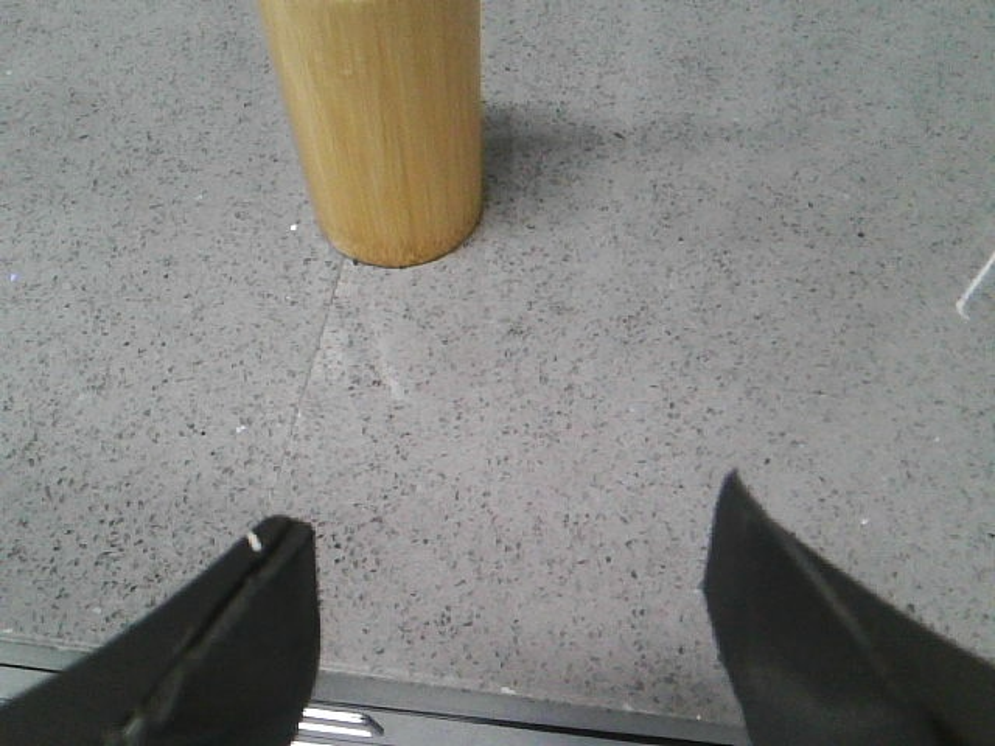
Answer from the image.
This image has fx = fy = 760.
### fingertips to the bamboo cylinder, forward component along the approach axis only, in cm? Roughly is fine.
18 centimetres or so.

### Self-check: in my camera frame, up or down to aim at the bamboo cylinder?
Shift up, then it points at the bamboo cylinder.

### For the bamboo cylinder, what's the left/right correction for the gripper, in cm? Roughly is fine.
About 4 centimetres left.

